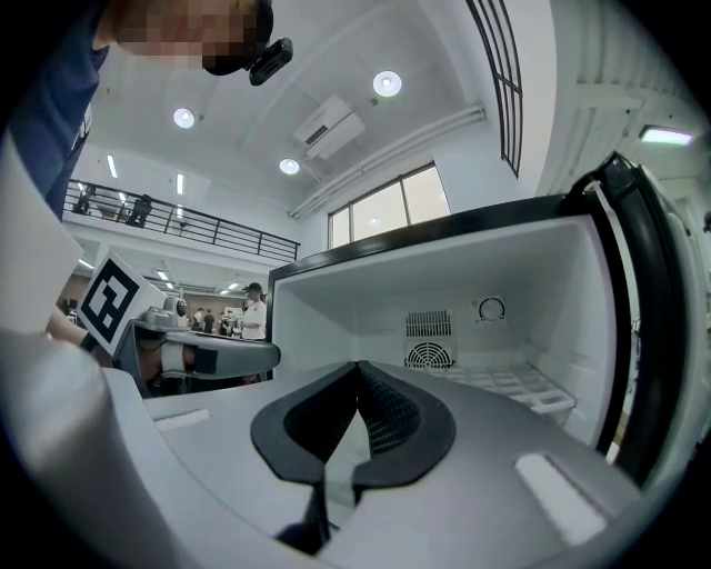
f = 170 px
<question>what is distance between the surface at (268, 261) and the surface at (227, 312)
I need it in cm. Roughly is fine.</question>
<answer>212 cm</answer>
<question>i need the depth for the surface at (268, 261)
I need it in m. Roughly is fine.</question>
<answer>4.39 m</answer>
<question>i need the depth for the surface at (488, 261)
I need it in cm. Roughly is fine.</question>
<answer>14 cm</answer>
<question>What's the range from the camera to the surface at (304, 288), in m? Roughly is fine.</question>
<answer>0.25 m</answer>
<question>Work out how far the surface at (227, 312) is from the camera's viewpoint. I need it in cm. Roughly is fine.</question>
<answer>436 cm</answer>
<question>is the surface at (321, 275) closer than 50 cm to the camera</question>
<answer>yep</answer>
